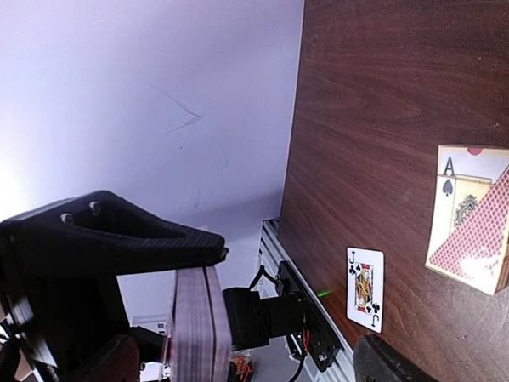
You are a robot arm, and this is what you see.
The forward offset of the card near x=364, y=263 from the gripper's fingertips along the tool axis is 0.18 m.
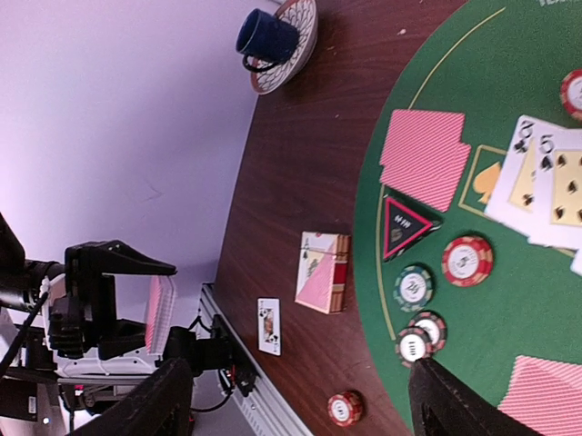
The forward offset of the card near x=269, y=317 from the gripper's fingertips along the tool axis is 0.30 m.
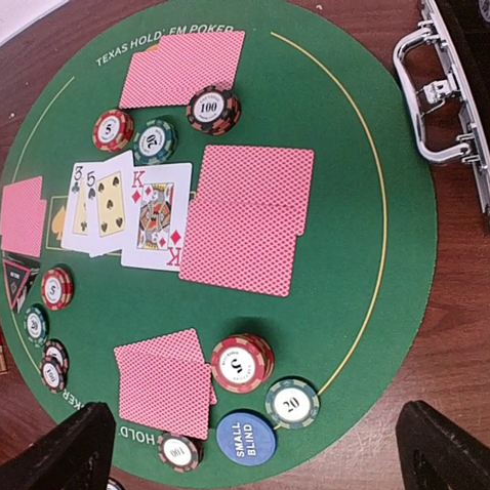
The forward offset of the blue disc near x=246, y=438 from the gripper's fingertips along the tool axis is 0.10 m.
